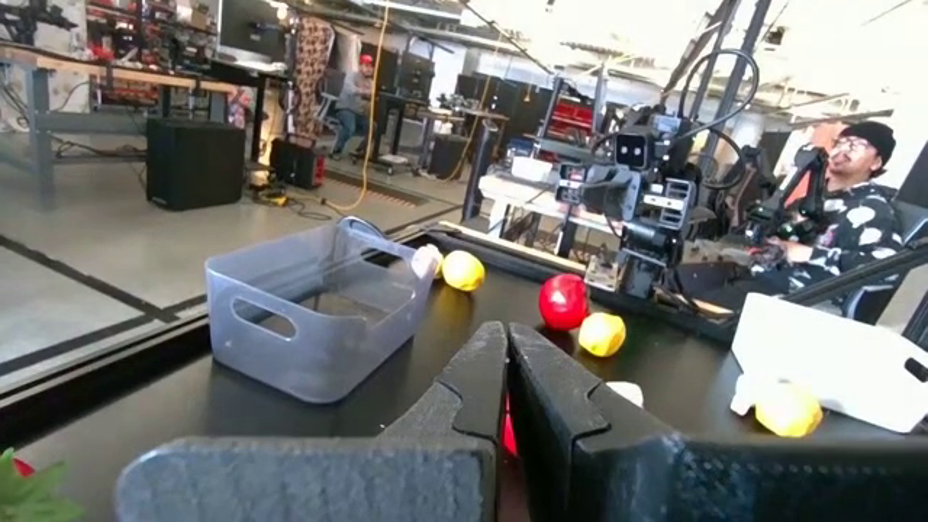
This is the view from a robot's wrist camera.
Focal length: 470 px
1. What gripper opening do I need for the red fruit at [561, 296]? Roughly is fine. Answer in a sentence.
The true width of the red fruit at [561, 296] is 2 inches.
